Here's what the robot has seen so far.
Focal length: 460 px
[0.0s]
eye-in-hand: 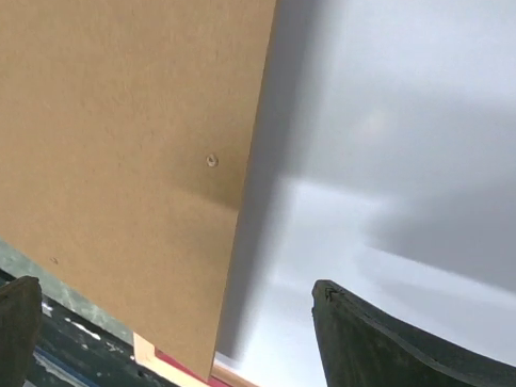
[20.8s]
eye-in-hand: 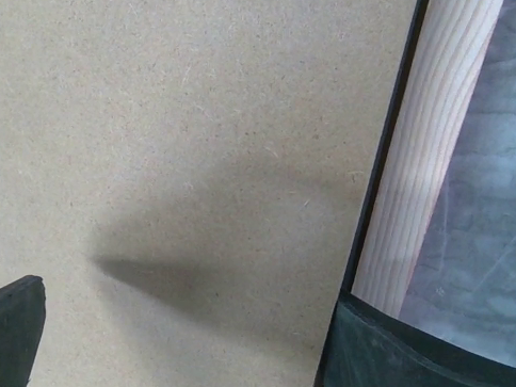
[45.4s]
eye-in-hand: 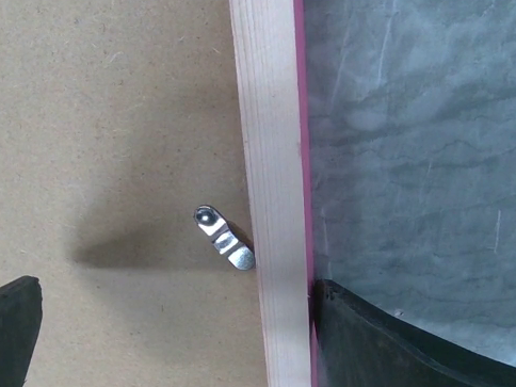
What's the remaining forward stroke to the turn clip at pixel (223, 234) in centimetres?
1.5cm

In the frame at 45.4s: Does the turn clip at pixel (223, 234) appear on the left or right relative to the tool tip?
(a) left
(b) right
b

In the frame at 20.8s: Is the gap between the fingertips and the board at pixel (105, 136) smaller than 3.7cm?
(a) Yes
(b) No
b

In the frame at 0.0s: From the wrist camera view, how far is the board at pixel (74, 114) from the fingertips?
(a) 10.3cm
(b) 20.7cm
a

